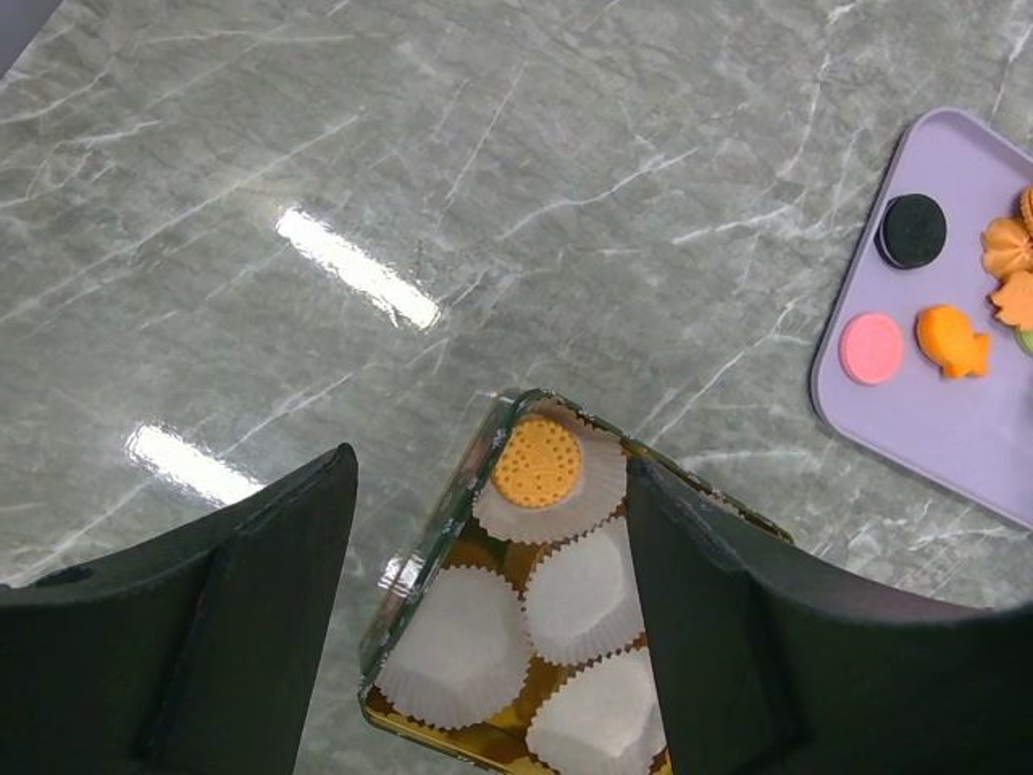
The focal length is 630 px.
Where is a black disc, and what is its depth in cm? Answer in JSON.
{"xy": [912, 230], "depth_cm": 38.7}
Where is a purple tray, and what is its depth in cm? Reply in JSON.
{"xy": [959, 431], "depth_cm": 41.6}
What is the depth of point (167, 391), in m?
0.30
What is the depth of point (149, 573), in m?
0.08
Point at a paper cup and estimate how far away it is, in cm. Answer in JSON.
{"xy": [454, 670], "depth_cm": 32.2}
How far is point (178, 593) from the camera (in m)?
0.07
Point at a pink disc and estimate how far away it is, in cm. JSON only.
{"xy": [869, 343], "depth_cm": 38.9}
